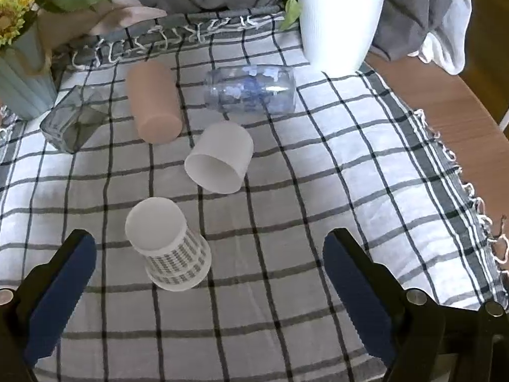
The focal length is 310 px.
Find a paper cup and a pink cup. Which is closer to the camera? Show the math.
Paper cup: pixel (217, 162), depth ≈ 32.5 cm
Pink cup: pixel (152, 92), depth ≈ 40.6 cm
Depths: 32.5 < 40.6
Closer to the camera: paper cup
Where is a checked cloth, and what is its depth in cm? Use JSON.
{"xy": [264, 331], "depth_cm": 25.7}
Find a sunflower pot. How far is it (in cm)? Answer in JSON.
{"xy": [26, 90], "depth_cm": 45.8}
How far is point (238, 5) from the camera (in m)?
0.561
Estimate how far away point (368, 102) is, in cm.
42.6
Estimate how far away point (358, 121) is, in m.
0.405
